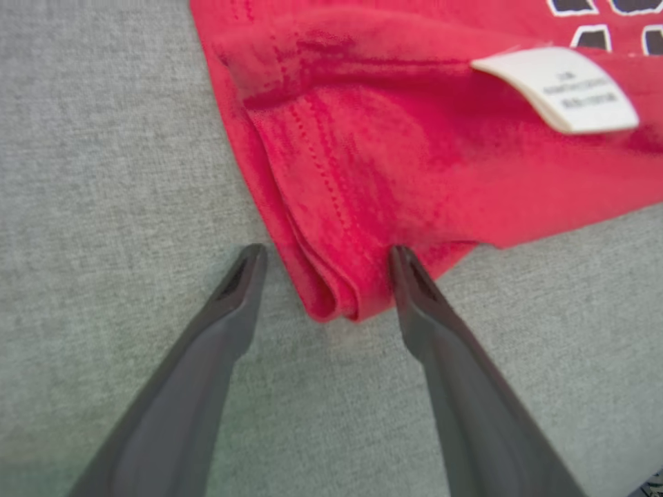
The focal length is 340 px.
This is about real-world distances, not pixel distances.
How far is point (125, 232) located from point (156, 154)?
0.023 meters

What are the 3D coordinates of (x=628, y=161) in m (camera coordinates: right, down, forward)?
(0.118, -0.034, 0.132)

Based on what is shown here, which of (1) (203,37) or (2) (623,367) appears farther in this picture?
(2) (623,367)

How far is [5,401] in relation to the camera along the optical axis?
0.078 meters

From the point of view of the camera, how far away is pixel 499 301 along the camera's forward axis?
124mm

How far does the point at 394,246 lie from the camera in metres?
0.101

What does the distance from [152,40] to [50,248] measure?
0.210ft

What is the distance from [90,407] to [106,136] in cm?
7.2

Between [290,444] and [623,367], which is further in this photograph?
[623,367]

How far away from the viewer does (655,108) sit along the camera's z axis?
12.1cm

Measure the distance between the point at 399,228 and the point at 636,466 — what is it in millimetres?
180

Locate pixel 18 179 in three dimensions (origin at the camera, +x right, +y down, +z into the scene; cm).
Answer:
(-8.0, -1.8, 7.9)

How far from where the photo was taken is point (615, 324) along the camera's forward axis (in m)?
0.144

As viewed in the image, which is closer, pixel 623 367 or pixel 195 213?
pixel 195 213

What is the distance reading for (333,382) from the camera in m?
0.105

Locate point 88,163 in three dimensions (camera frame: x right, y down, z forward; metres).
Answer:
(-0.065, -0.023, 0.084)

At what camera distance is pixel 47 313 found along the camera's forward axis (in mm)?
81

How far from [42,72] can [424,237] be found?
11.9 cm

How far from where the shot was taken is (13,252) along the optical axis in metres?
0.079

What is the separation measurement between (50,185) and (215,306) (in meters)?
0.054

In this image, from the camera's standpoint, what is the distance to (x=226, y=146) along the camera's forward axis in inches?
3.75
